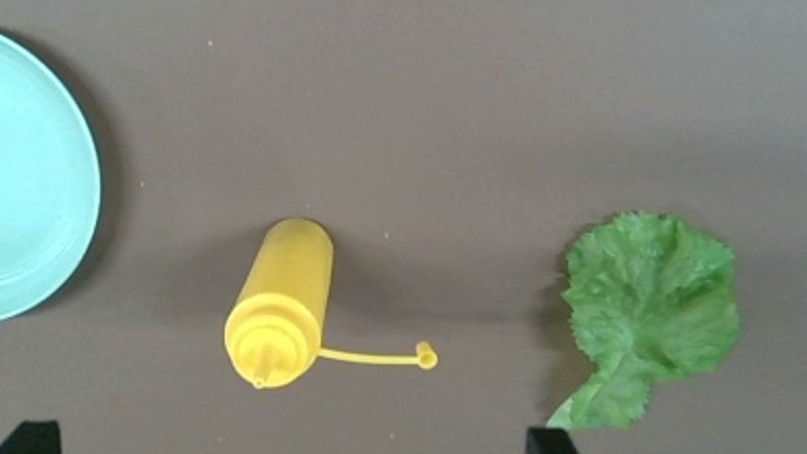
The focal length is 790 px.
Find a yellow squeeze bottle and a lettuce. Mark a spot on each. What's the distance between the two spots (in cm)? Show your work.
Yellow squeeze bottle: at (276, 318), depth ≈ 37.4 cm
Lettuce: at (648, 295), depth ≈ 51.6 cm
Offset in the image plane ≈ 23.0 cm
Depth offset = 51.6 − 37.4 = 14.2 cm
Straight-line distance = √(offset in the image plane² + depth offset²) = √(23.0² + 14.2²) = 27.0 cm
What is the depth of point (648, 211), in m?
0.514
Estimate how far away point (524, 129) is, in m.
0.503
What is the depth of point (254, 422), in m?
0.550
